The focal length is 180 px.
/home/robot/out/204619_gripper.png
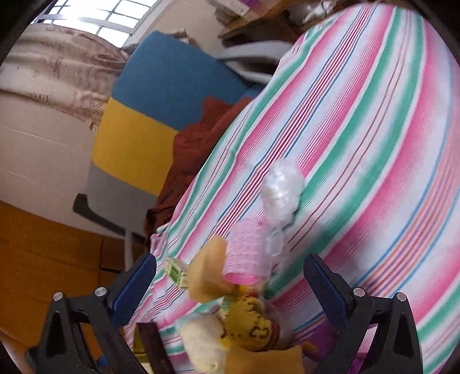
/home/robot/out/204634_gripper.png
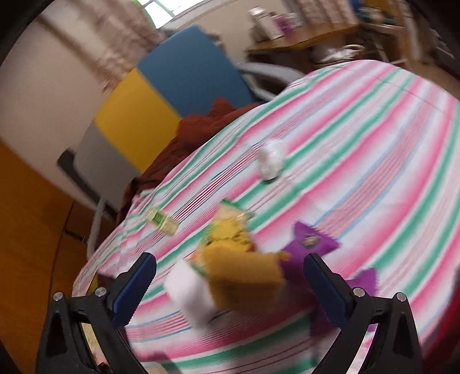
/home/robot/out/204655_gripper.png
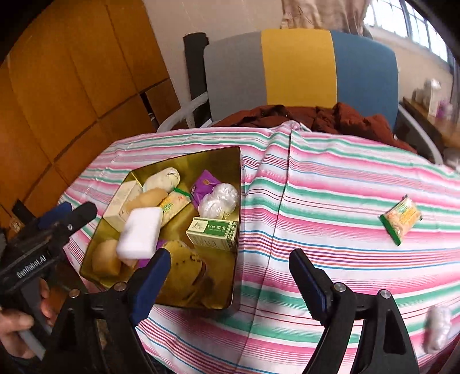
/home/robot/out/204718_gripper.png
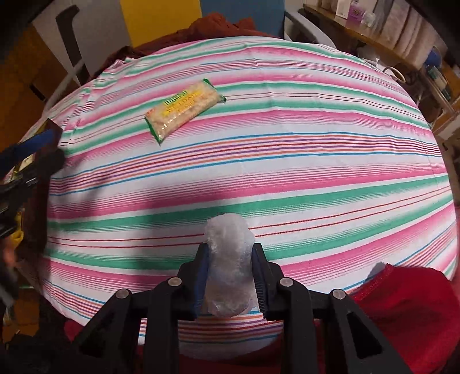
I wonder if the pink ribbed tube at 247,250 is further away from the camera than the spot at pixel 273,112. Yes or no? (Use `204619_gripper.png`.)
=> no
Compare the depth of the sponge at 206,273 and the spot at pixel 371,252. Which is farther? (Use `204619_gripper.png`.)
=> the sponge at 206,273
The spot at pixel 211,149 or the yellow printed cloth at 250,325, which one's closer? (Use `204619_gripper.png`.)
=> the yellow printed cloth at 250,325
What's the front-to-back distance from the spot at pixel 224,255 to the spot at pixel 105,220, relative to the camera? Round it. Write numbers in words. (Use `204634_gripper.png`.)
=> one hundred nine centimetres
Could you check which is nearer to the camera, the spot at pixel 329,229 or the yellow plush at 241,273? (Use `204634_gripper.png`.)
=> the yellow plush at 241,273
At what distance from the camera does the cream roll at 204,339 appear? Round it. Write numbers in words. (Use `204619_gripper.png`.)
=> thirteen centimetres
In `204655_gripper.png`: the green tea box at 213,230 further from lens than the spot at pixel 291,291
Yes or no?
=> yes
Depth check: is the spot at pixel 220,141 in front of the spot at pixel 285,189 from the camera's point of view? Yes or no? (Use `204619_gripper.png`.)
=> no
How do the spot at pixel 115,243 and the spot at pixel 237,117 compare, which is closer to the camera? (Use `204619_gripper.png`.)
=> the spot at pixel 237,117
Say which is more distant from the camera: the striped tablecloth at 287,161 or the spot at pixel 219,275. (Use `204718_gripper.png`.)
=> the striped tablecloth at 287,161
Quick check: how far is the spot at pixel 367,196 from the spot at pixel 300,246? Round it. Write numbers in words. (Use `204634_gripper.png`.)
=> ten centimetres
